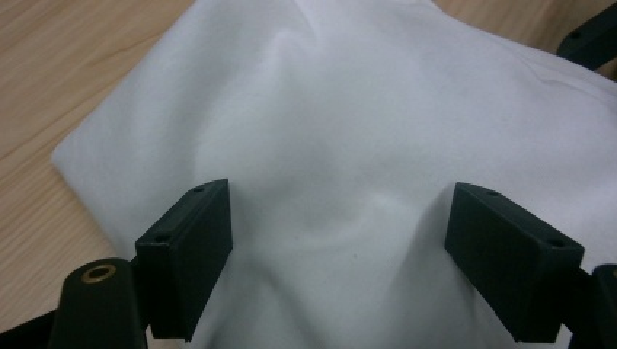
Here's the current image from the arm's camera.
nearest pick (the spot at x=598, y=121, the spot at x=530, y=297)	the spot at x=530, y=297
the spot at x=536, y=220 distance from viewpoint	3 in
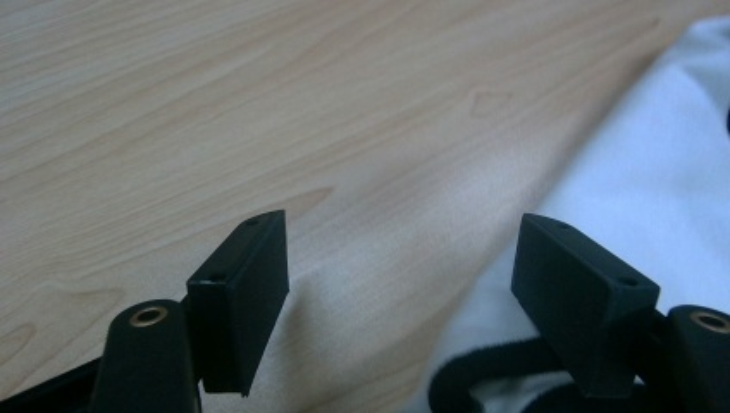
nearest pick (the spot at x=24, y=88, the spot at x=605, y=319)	the spot at x=605, y=319
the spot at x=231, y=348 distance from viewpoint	3 in
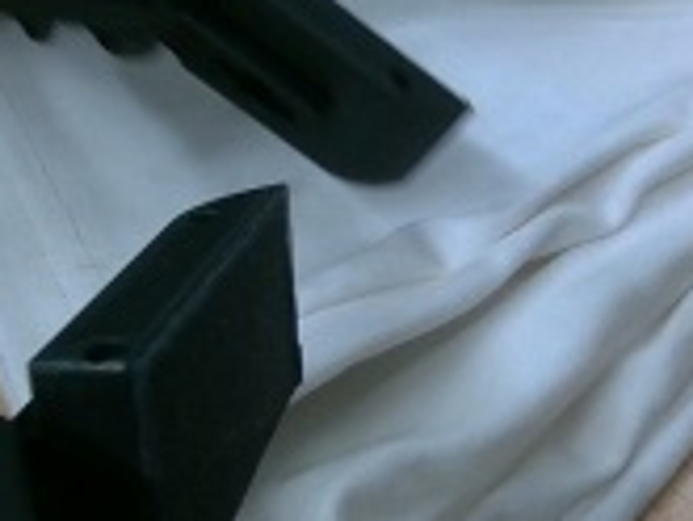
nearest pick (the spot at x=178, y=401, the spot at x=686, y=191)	the spot at x=178, y=401
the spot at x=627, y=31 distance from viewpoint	7 in
